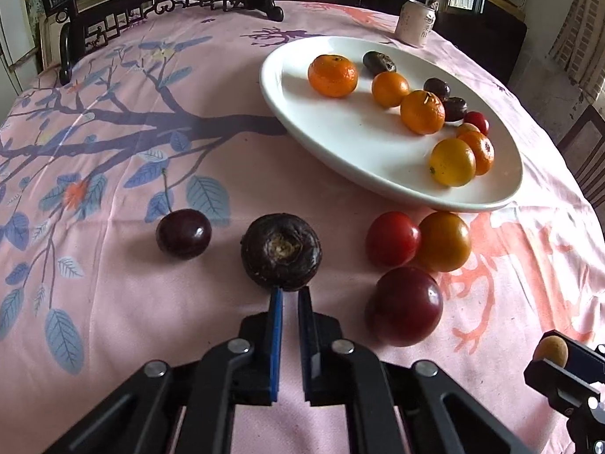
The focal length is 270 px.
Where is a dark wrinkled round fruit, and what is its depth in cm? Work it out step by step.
Pixel: (282, 254)
Edges: (241, 252), (321, 252)
Apparent size = 321 − 241 = 80 px
Physical size ≈ 3.9 cm
Distance = focal length × physical size / apparent size = 270 × 3.9 / 80 = 13.2 cm
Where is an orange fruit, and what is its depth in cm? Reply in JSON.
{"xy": [333, 75], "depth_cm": 20.3}
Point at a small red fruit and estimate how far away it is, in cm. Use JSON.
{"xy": [392, 236], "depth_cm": 13.7}
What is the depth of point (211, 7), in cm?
36.6
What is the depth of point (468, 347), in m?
0.125
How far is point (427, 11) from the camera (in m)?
0.318
